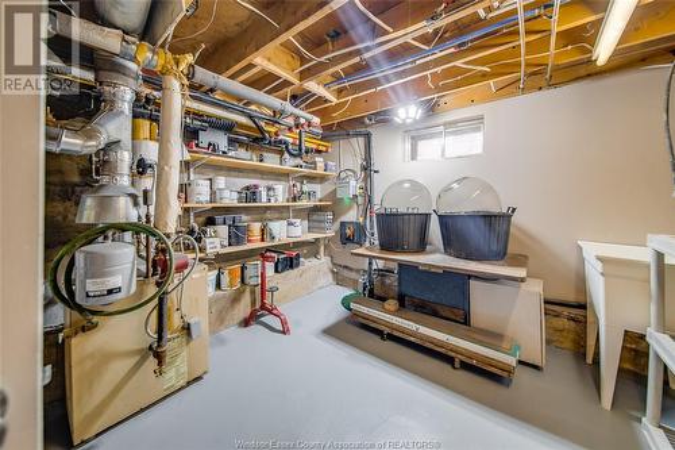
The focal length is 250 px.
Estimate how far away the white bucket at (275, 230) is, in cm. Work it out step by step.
Edges: (265, 227), (286, 227)
Real span ≈ 25.6 cm
Span in the image = 286 - 265 = 21 px
Distance from the camera = focal length * real span / span in the image = 250 * 25.6 / 21 = 304.8 cm
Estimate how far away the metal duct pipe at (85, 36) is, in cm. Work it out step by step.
Edges: (48, 20), (134, 49)
Real span ≈ 43.5 cm
Span in the image = sqrt((134 - 48)^2 + (49 - 20)^2) = 91 px
Distance from the camera = focal length * real span / span in the image = 250 * 43.5 / 91 = 119.5 cm
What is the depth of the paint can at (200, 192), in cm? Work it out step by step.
Edges: (199, 178), (199, 203)
Real span ≈ 23.2 cm
Span in the image = 203 - 178 = 25 px
Distance from the camera = focal length * real span / span in the image = 250 * 23.2 / 25 = 232.0 cm
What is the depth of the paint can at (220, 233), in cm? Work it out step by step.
Edges: (209, 229), (228, 229)
Real span ≈ 19.4 cm
Span in the image = 228 - 209 = 19 px
Distance from the camera = focal length * real span / span in the image = 250 * 19.4 / 19 = 255.3 cm
